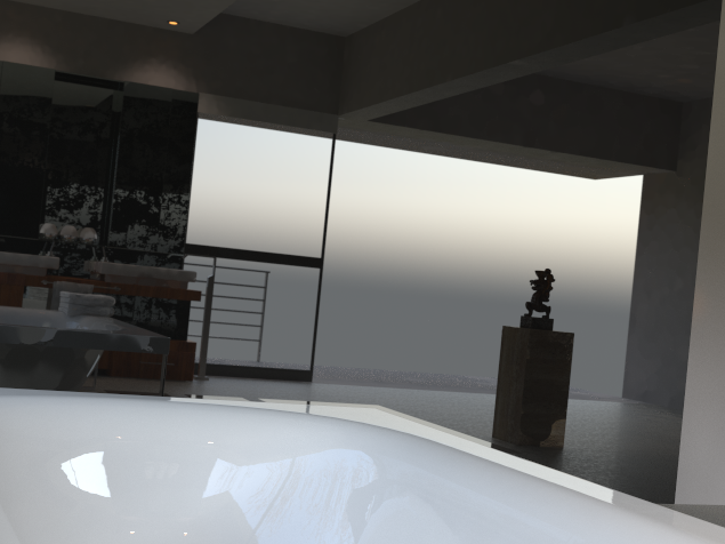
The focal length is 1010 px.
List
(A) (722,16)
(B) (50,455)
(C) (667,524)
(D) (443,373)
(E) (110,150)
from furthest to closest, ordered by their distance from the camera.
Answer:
(A) (722,16), (D) (443,373), (E) (110,150), (B) (50,455), (C) (667,524)

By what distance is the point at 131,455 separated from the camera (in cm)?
228

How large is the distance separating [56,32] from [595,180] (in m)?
2.34

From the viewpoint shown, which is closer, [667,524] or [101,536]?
[667,524]

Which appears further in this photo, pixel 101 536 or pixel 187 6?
pixel 187 6

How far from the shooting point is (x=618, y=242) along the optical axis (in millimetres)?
4523

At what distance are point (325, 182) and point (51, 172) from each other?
3.44 feet

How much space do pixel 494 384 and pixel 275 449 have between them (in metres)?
2.05

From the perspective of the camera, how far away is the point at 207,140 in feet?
12.3

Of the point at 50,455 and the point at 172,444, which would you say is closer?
the point at 50,455

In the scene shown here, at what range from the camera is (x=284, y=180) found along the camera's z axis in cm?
387

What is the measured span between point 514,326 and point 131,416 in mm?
2319

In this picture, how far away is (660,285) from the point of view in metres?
4.63

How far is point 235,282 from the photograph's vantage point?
3.80m

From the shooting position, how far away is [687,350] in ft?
15.4

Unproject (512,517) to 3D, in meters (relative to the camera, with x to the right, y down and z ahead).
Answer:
(0.26, 0.43, 1.79)

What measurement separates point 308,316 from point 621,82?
5.79 feet

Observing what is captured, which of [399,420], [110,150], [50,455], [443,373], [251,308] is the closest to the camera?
[50,455]

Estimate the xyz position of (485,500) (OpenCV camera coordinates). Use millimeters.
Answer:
(226, 419, 1881)

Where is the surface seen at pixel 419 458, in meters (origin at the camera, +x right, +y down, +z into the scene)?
(0.12, 0.39, 2.15)

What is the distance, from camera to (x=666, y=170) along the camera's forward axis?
4.62 metres

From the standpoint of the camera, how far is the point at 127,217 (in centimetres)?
362

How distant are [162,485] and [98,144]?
5.46 feet
